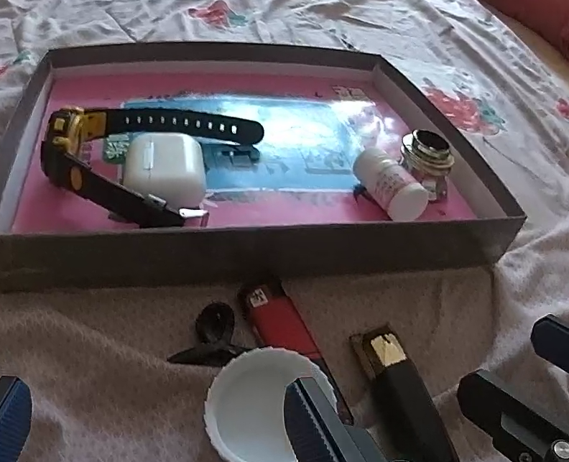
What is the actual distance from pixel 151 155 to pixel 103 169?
0.039 metres

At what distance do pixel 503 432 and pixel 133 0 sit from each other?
553mm

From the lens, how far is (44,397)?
0.148 meters

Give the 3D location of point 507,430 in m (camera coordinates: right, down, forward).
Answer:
(0.075, 0.058, 0.118)

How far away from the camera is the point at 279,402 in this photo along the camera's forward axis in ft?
0.526

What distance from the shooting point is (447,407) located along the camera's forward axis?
0.627 feet

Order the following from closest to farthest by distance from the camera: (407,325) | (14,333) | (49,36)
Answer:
(14,333) → (407,325) → (49,36)

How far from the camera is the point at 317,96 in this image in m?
0.364

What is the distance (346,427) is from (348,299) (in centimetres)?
13.2

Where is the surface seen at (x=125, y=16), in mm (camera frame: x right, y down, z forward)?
(-165, -250, 440)

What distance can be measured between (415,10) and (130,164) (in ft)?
1.944

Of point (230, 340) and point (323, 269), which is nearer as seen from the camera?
point (230, 340)

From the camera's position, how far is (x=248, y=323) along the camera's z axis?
200 millimetres

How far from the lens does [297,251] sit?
0.681 ft

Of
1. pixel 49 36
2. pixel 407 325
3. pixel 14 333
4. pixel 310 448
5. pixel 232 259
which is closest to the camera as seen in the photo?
pixel 310 448

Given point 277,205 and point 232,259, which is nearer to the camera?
point 232,259

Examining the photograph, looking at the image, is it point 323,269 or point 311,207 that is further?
point 311,207

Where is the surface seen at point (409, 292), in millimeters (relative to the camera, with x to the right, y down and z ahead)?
(70, 32, 237)

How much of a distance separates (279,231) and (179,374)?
74 millimetres

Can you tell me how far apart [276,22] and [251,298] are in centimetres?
39.3

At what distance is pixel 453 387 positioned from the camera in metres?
0.197

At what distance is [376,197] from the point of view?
10.19 inches

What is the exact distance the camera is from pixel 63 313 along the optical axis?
0.180 m
